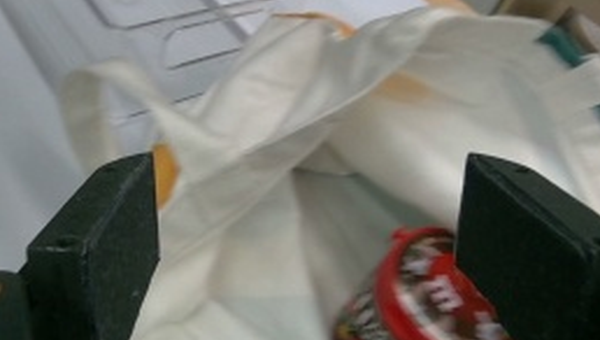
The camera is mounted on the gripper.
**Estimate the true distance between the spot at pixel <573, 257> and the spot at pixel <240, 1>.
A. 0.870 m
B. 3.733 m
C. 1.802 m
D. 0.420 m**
D

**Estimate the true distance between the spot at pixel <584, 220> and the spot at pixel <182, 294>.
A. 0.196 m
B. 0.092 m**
A

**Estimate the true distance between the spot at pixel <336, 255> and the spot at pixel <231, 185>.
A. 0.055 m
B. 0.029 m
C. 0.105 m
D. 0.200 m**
C

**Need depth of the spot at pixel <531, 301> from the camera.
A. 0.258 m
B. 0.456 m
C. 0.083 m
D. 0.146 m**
C

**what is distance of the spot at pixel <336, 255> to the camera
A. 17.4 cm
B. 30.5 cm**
B

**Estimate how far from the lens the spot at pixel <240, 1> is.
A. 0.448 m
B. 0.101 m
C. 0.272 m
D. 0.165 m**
A

